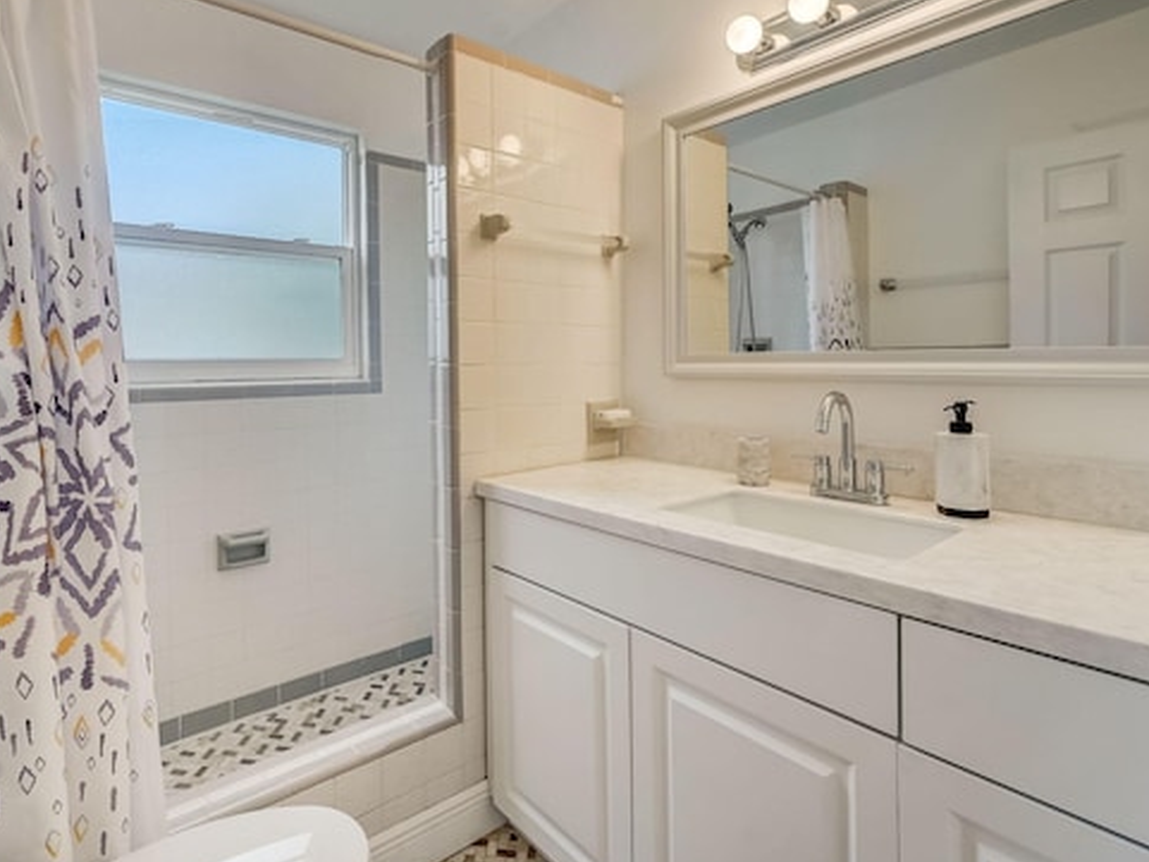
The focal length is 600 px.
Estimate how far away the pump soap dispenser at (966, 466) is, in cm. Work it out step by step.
Endpoints: (962, 399), (962, 517)
Physical size ~ 21.2 cm
Size in pixels = 517 - 399 = 118 px
Distance from the camera = focal length * physical size / size in pixels = 600 * 21.2 / 118 = 107.8 cm
